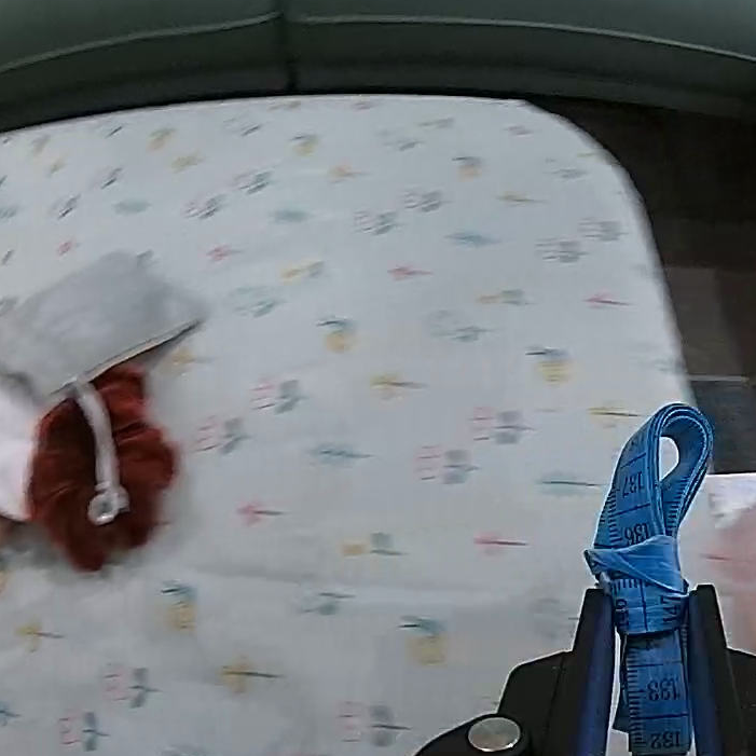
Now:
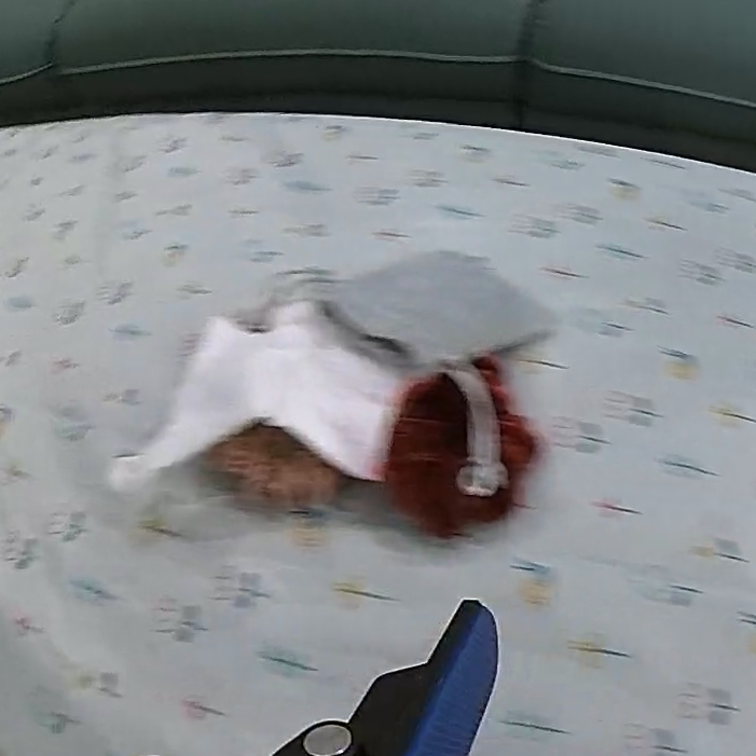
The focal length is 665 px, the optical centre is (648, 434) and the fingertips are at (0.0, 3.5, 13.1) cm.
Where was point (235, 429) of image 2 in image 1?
out of view
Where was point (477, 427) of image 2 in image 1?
[100, 451]
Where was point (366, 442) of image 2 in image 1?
[17, 483]
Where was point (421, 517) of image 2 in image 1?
[72, 550]
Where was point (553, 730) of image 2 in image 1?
out of view
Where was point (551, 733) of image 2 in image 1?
out of view
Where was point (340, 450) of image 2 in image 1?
out of view
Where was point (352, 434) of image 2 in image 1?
[6, 476]
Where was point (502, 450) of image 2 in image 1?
[123, 471]
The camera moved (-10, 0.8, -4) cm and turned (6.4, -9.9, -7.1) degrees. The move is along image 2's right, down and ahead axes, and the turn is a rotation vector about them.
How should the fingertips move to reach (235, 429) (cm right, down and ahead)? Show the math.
In image 1: out of view, so can't triangulate
Depth by eye: about 20.7 cm
Right of the camera: about -14.9 cm
Down from the camera: about -0.2 cm
Offset = (right, down, depth) - fingertips = (-14.9, -0.2, 20.7) - (0.0, 3.5, 13.1) = (-14.9, -3.7, 7.6) cm
Would the fingertips close on that exact spot? no
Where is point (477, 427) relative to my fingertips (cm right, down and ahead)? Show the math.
In image 1: (100, 451)
Lens distortion: too large to triangulate
Depth by eye: about 25.3 cm
Right of the camera: about -6.7 cm
Down from the camera: about -0.3 cm
Offset = (right, down, depth) - fingertips = (-6.7, -0.3, 25.3) - (0.0, 3.5, 13.1) = (-6.7, -3.8, 12.2) cm
Would the fingertips close on that exact spot? no
